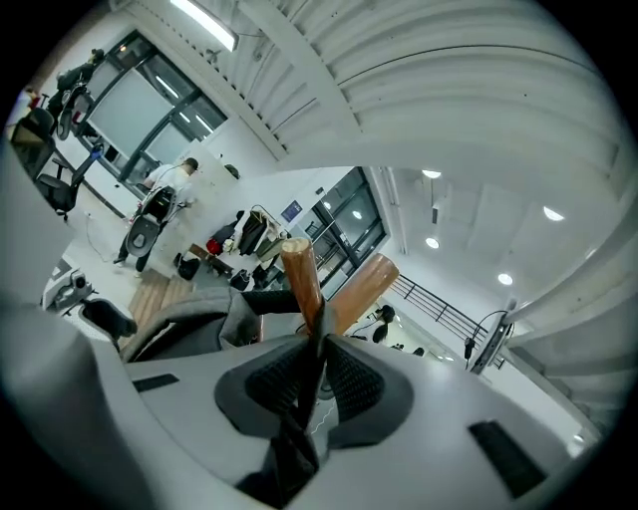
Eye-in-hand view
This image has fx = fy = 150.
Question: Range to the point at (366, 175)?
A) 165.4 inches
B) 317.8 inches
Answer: A)

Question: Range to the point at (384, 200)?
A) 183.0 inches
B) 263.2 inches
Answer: A)

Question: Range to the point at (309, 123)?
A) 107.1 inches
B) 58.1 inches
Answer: B)

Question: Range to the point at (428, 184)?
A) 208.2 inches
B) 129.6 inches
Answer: B)

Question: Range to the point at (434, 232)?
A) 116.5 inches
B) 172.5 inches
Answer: B)

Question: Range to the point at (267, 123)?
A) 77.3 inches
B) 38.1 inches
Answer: A)

